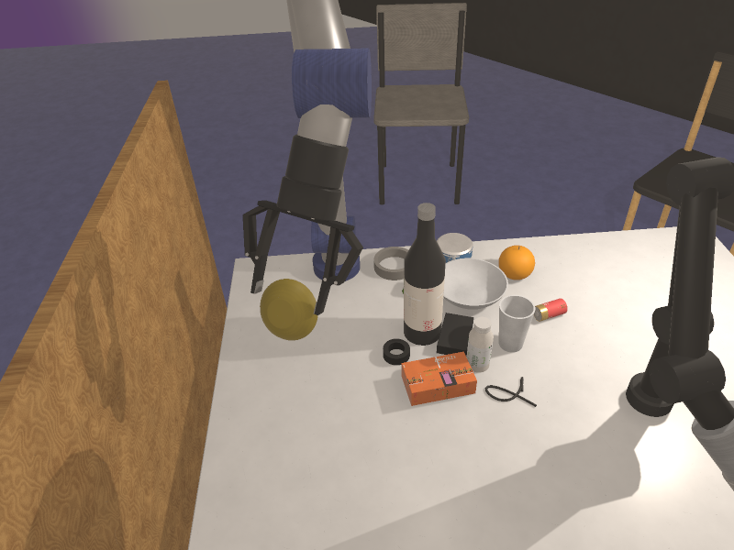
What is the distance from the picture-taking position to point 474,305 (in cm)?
118.8

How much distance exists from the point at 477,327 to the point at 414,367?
136 mm

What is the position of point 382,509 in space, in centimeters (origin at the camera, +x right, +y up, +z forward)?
(2.3, -36.2, 90.8)

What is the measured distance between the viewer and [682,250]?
79.2 cm

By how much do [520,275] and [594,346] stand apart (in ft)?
0.70

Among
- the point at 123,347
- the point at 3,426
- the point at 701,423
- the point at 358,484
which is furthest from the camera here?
the point at 358,484

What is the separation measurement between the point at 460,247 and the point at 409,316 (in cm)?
28.9

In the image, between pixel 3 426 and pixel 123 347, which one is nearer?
pixel 3 426

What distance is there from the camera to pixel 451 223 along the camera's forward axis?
112.40 inches

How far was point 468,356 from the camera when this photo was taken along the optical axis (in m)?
1.10

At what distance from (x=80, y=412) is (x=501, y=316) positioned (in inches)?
28.46

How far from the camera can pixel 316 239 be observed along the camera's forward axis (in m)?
1.26

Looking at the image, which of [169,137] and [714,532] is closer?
[714,532]

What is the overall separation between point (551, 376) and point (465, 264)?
32.4 cm

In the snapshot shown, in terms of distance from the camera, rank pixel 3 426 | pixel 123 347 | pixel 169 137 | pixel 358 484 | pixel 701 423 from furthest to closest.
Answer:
pixel 169 137, pixel 358 484, pixel 123 347, pixel 701 423, pixel 3 426

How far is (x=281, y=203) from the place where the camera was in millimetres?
754

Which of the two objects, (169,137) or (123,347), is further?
(169,137)

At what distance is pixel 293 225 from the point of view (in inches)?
113.84

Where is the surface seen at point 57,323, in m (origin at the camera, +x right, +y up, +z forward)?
(-0.337, -0.052, 0.640)

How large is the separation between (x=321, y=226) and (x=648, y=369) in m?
0.68

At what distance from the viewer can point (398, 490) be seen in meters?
0.93

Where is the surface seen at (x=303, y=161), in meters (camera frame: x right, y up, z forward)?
(-0.078, 0.139, 0.720)

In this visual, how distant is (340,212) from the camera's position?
1222 millimetres
